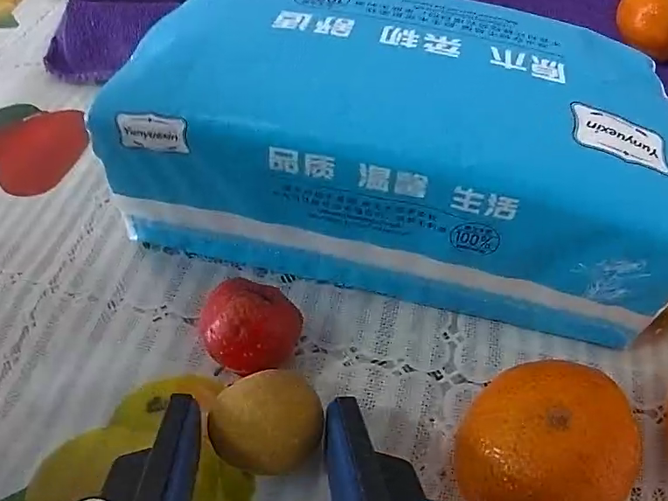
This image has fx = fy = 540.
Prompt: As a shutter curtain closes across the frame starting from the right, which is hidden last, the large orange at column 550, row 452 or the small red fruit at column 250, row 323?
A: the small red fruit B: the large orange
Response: A

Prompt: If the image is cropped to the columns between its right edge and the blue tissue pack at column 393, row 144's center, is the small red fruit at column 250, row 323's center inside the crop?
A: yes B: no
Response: B

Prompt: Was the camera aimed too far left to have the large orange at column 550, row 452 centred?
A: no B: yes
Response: B

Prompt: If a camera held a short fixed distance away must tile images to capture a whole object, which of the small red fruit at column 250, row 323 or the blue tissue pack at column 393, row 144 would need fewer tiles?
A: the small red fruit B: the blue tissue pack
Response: A

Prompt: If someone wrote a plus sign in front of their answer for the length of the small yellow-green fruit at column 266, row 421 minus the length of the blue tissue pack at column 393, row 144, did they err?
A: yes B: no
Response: A

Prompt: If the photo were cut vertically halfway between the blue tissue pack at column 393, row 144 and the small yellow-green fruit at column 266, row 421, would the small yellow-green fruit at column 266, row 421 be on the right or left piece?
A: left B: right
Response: A

